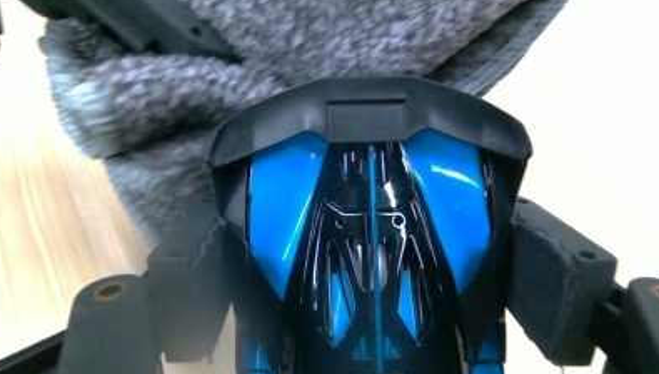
Pixel (34, 319) — depth? Measure in m. Just the number.

0.190

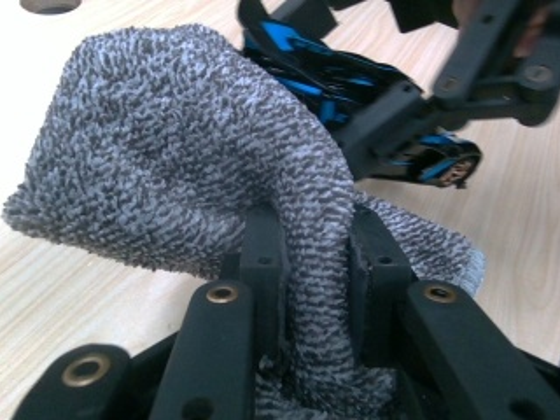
Pixel (524, 175) — depth? Measure in m. Just the number.

0.290

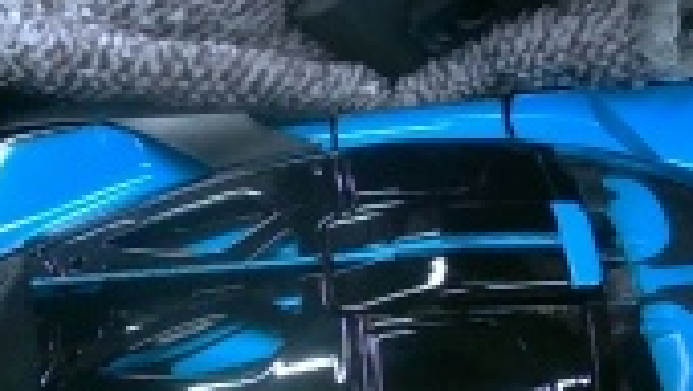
Pixel (633, 91) — depth? Measure in m. Just the number.

0.131

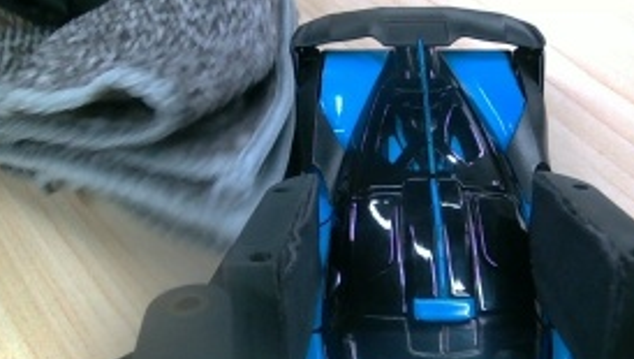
Pixel (459, 100) — depth? Measure in m. Just the number.

0.108

